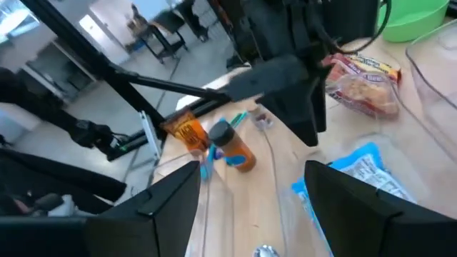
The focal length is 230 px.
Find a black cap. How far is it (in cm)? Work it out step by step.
Location: (221, 134)
Opposite edges: (213, 142), (230, 125)
Size in pixels = √((230 - 213)² + (142 - 125)²) = 24 px
True size ≈ 4.2 cm
Distance from the camera = focal length × true size / size in pixels = 230 × 4.2 / 24 = 40.2 cm
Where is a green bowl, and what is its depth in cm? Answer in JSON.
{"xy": [410, 24], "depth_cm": 41.9}
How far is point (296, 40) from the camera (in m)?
0.213
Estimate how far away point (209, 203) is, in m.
0.446
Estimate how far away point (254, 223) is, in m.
0.366
